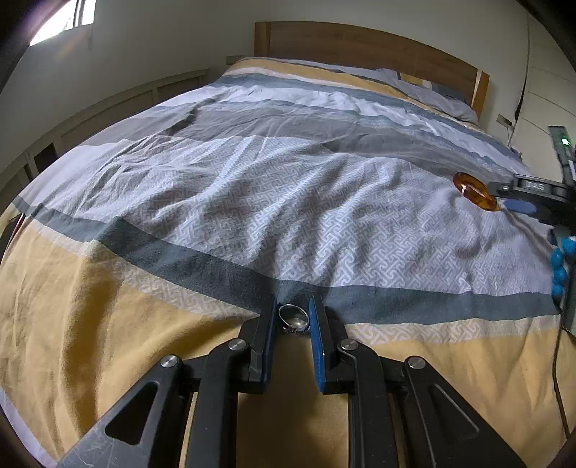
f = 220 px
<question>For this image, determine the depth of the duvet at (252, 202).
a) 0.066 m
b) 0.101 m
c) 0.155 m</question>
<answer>c</answer>
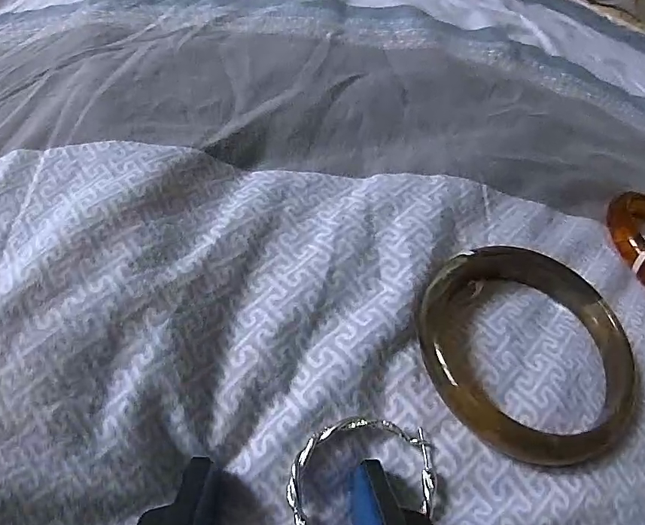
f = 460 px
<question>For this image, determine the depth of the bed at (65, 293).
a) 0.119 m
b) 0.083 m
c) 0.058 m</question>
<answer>a</answer>
